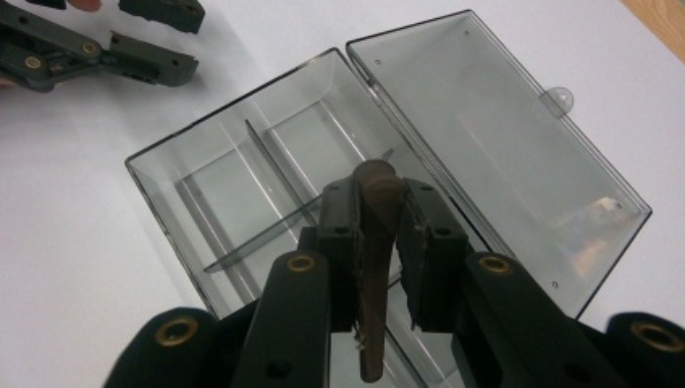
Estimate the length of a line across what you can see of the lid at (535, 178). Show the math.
Actual size ≈ 20.6 cm
Opposite edges: (418, 25), (607, 273)
Size in pixels = sqrt((607 - 418)^2 + (273 - 25)^2) = 312 px
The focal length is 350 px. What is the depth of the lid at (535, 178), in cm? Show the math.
Depth = focal length * actual size / size in pixels = 350 * 20.6 / 312 = 23.1 cm
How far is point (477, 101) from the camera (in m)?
0.240
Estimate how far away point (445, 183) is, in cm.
17.4
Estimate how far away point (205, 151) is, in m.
0.198
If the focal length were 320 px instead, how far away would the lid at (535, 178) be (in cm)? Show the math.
Depth = focal length * actual size / size in pixels = 320 * 20.6 / 312 = 21.1 cm
